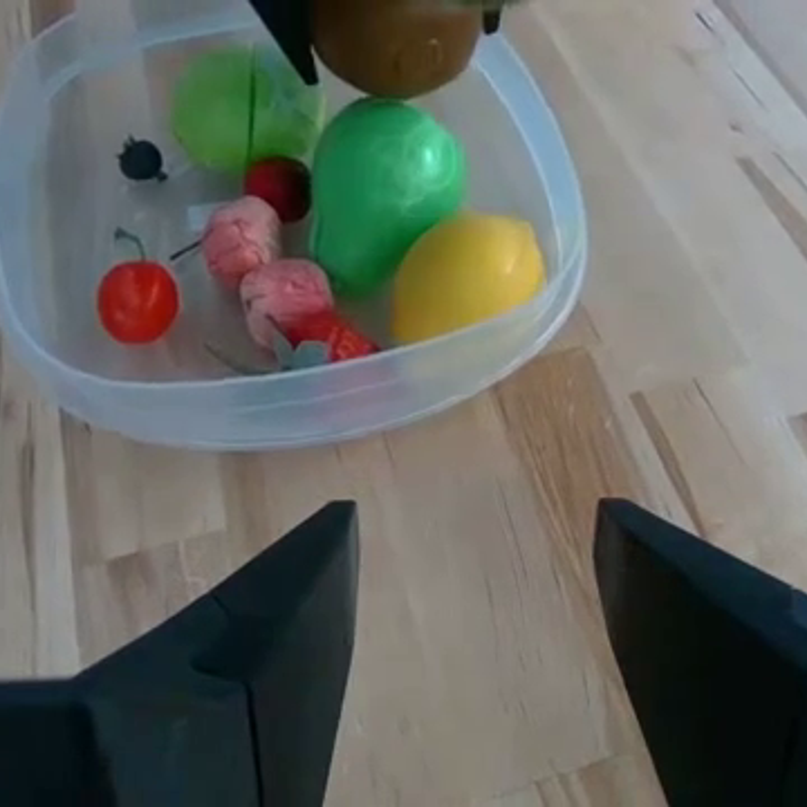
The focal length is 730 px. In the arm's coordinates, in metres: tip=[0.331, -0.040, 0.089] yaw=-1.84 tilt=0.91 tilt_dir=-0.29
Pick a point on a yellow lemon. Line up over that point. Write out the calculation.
Yellow lemon: at (471, 270)
Where the gripper would land: (450, 673)
Gap right in the image ≈ 0.006 m
Gap up in the image ≈ 0.104 m
Image right, in the arm's axes = (cos(yaw), sin(yaw)) = (cos(-1.84), sin(-1.84)) = (-0.266, -0.964)
Image up, in the arm's axes = (-sin(yaw), cos(yaw)) = (0.964, -0.266)
Move = gap right × image right + gap up × image up = 0.006 × (-0.266, -0.964) + 0.104 × (0.964, -0.266) = (0.099, -0.033) m
Goal = tip + move = (0.331, -0.040) + (0.099, -0.033) = (0.430, -0.073) m
Distance to move = √(0.099² + (-0.033)²) = 0.104 m
Lined up already (within 0.02 m)? 0.104 ≥ 0.02, so no
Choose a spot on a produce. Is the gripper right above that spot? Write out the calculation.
Produce: at (391, 167)
Where the gripper would land: (450, 673)
Gap right in the image ≈ -0.018 m
Gap up in the image ≈ 0.139 m
Image right, in the arm's axes = (cos(yaw), sin(yaw)) = (cos(-1.84), sin(-1.84)) = (-0.266, -0.964)
Image up, in the arm's axes = (-sin(yaw), cos(yaw)) = (0.964, -0.266)
Move = gap right × image right + gap up × image up = -0.018 × (-0.266, -0.964) + 0.139 × (0.964, -0.266) = (0.139, -0.020) m
Goal = tip + move = (0.331, -0.040) + (0.139, -0.020) = (0.470, -0.060) m
Distance to move = √(0.139² + (-0.020)²) = 0.140 m
Lined up (within 0.02 m)? 0.140 ≥ 0.02, so no
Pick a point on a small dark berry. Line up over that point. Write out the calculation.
Small dark berry: at (142, 160)
Where the gripper would land: (450, 673)
Gap right in the image ≈ -0.109 m
Gap up in the image ≈ 0.174 m
Image right, in the arm's axes = (cos(yaw), sin(yaw)) = (cos(-1.84), sin(-1.84)) = (-0.266, -0.964)
Image up, in the arm's axes = (-sin(yaw), cos(yaw)) = (0.964, -0.266)
Move = gap right × image right + gap up × image up = -0.109 × (-0.266, -0.964) + 0.174 × (0.964, -0.266) = (0.197, 0.059) m
Goal = tip + move = (0.331, -0.040) + (0.197, 0.059) = (0.528, 0.019) m
Distance to move = √(0.197² + 0.059²) = 0.206 m
Lined up already (within 0.02 m)? 0.206 ≥ 0.02, so no
